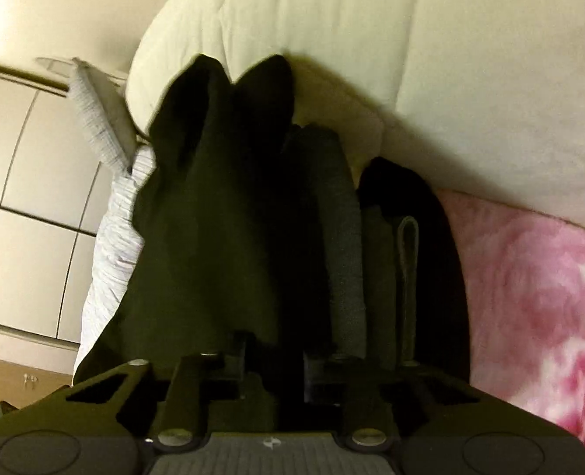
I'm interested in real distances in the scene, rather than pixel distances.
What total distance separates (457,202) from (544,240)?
0.077 meters

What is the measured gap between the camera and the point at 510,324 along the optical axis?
17.5 cm

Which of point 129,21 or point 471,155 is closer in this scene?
point 471,155

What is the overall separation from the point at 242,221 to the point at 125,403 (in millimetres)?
97

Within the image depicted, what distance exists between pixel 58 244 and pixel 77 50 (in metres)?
1.323

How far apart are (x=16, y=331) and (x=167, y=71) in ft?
7.484

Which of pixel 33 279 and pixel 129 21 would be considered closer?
pixel 129 21

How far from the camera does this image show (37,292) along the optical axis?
1674 millimetres

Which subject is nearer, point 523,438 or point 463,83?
point 523,438

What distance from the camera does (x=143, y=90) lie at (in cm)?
55.8

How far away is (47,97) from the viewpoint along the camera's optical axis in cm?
149.0

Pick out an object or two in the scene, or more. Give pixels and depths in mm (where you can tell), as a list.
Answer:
- cream quilt (407, 59): 141 mm
- pink blanket (538, 299): 164 mm
- ribbed grey-black band (342, 234)

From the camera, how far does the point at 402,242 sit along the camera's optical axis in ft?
0.717

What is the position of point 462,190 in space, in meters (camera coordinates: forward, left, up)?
(0.224, -0.128, 0.038)

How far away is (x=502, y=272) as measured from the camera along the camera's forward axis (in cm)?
19.1

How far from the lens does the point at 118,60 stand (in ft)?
3.001

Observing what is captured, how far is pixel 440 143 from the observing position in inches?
7.09

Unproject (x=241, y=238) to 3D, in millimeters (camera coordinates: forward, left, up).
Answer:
(145, 22, 0)
